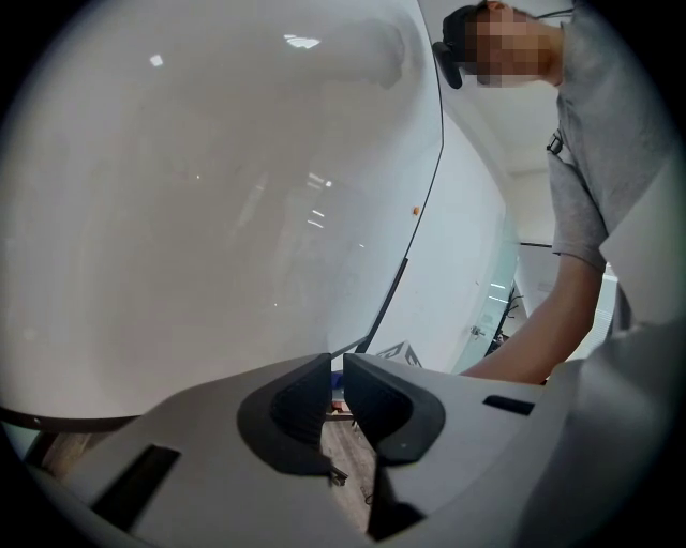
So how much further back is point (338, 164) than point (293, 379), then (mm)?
83 millimetres
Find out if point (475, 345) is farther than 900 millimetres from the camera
Yep
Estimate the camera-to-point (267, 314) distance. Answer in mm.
159 millimetres
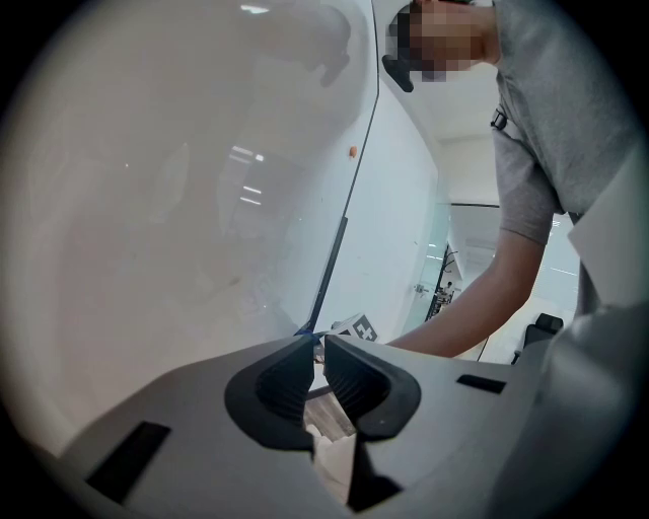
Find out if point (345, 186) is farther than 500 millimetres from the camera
Nope
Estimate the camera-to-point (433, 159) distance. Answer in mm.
1403 millimetres
